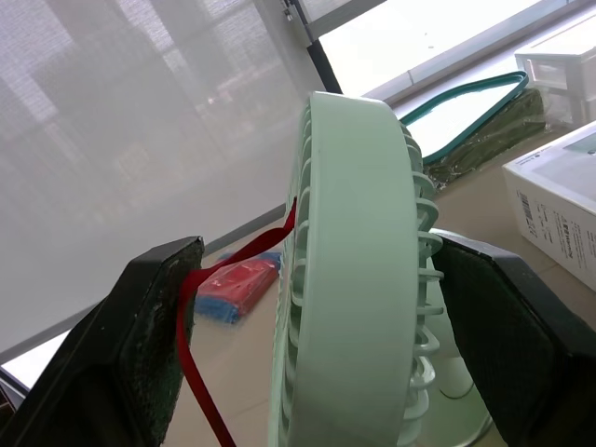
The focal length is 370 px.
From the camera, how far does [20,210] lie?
0.68 m

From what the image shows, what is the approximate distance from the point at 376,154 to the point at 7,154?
78.8 cm

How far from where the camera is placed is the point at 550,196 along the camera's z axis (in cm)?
28.1

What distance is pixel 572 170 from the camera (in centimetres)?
28.7

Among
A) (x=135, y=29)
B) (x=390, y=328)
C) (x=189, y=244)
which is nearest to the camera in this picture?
(x=390, y=328)

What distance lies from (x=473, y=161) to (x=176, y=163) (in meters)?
0.52

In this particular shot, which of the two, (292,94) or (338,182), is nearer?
(338,182)

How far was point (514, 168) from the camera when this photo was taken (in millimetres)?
326

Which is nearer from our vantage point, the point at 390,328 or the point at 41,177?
the point at 390,328

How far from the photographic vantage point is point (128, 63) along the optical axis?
62.5cm

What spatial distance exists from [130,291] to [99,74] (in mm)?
694

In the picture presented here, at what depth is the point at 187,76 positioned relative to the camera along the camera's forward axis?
2.131ft

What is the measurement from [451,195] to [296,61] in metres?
0.39

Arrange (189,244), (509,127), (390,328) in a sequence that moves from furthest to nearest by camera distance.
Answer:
(509,127) > (189,244) > (390,328)

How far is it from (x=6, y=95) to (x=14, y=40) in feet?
0.30

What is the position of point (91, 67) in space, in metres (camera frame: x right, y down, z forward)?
(-0.355, -0.262, 0.618)

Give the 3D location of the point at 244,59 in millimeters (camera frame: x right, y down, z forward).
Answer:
(-100, -293, 659)

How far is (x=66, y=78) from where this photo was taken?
24.30 inches

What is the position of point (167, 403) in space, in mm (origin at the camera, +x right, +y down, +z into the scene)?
(-26, 35, 70)

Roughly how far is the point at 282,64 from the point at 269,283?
414 millimetres

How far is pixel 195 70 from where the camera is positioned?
2.127 feet

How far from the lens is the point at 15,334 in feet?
2.50

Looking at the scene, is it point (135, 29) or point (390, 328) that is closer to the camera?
point (390, 328)
